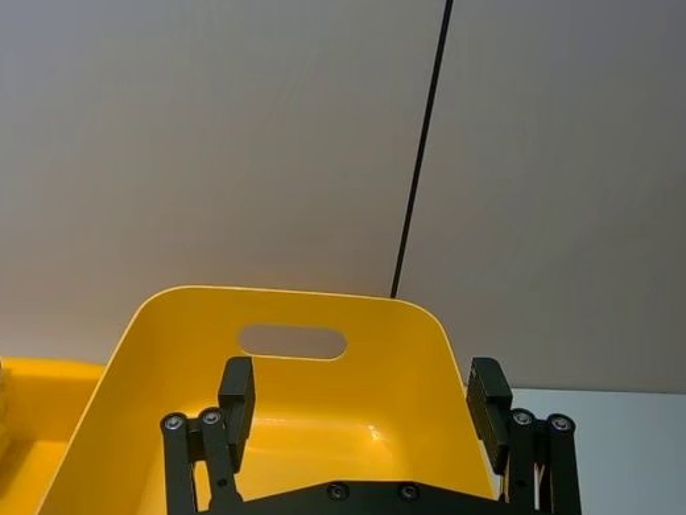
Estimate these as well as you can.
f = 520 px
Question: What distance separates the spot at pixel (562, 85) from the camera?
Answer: 0.32 metres

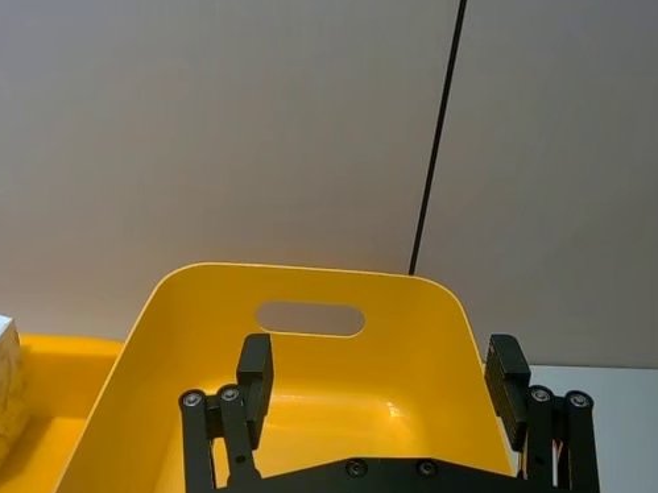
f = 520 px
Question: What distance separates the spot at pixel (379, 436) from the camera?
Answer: 0.39 metres

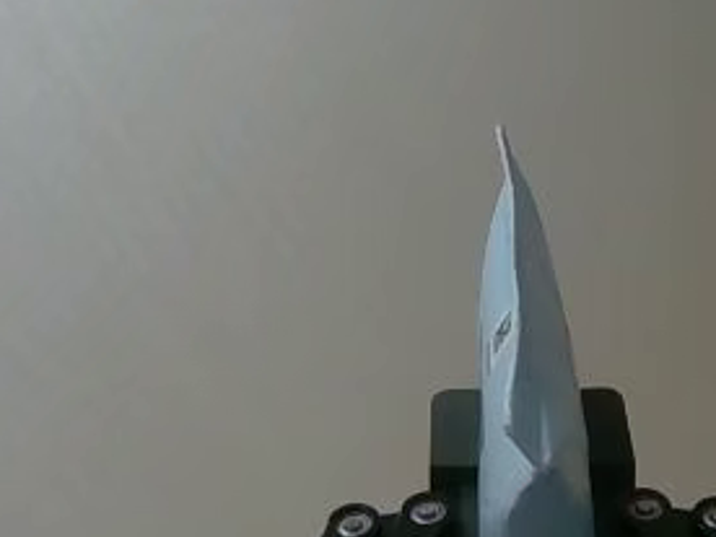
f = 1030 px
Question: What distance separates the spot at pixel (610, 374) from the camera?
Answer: 0.47 metres

